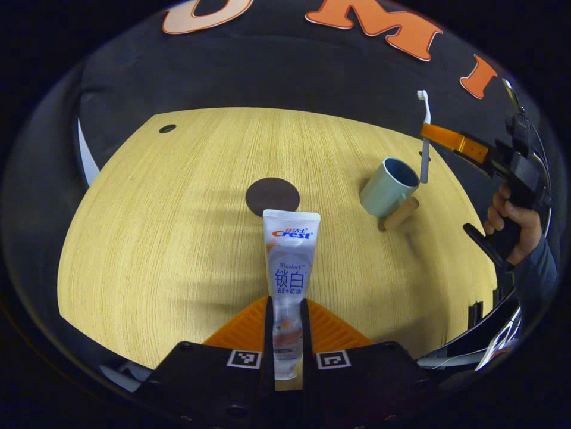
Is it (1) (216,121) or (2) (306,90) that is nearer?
(1) (216,121)

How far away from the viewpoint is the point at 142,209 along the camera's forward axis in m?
0.273

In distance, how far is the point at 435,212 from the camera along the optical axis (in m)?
0.366

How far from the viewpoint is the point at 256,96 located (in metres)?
0.591

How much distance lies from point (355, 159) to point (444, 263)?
0.346 meters

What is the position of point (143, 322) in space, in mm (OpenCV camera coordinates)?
(-198, 169, 166)

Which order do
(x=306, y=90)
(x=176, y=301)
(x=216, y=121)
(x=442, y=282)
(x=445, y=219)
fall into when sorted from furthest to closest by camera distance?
1. (x=306, y=90)
2. (x=216, y=121)
3. (x=445, y=219)
4. (x=442, y=282)
5. (x=176, y=301)

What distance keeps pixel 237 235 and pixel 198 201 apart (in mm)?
101

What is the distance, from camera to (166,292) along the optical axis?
0.664 feet

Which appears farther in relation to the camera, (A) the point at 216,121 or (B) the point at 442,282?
(A) the point at 216,121

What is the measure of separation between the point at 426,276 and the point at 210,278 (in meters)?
0.363

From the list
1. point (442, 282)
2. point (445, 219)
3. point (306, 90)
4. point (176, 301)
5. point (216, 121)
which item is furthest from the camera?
point (306, 90)

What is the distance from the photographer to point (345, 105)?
0.619 meters

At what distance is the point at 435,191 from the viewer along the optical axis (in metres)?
0.426

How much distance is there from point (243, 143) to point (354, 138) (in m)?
0.327

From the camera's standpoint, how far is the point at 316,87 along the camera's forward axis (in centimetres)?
56.3

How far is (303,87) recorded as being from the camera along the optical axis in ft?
1.845

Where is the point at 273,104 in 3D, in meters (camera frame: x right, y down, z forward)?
(-0.046, -0.488, 0.631)

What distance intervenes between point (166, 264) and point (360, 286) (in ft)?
0.930

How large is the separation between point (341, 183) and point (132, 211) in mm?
414

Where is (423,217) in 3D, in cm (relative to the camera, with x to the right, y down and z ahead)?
(31.0, 0.7, 34.8)

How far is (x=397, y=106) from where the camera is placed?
1.910 feet

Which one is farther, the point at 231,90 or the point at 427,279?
the point at 231,90
